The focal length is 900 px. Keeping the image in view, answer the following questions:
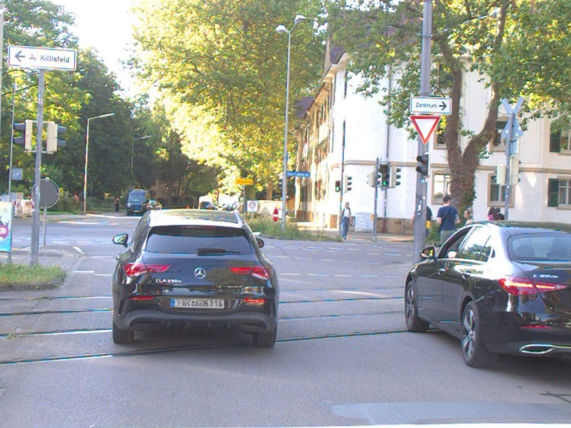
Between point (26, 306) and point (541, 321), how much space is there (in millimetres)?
7203

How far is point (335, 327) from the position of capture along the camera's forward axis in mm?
11870

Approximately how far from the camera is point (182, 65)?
2260 inches

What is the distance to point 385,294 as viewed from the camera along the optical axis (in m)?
16.6

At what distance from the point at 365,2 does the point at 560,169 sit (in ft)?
59.3

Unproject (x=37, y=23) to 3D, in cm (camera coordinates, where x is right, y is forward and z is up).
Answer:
(-1617, 5788, 1187)

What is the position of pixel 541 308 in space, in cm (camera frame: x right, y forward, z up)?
(221, 803, -78)

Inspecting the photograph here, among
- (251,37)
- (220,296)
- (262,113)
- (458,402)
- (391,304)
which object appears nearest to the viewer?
(458,402)

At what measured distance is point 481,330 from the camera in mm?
9053

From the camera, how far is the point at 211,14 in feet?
183

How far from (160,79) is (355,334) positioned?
49960mm

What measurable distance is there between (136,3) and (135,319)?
178 feet

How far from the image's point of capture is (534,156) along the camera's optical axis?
171ft

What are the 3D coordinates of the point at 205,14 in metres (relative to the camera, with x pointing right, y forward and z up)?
(-4.93, 55.54, 11.76)

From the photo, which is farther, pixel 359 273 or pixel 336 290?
pixel 359 273

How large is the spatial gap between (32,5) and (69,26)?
2.87 m

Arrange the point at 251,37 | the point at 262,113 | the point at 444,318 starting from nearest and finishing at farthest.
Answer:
1. the point at 444,318
2. the point at 262,113
3. the point at 251,37

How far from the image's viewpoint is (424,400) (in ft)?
24.2

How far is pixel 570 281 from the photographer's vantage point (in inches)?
309

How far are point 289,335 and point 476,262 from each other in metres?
2.46

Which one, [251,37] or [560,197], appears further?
[251,37]

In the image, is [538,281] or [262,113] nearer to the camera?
[538,281]

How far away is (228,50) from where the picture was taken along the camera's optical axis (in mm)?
54222
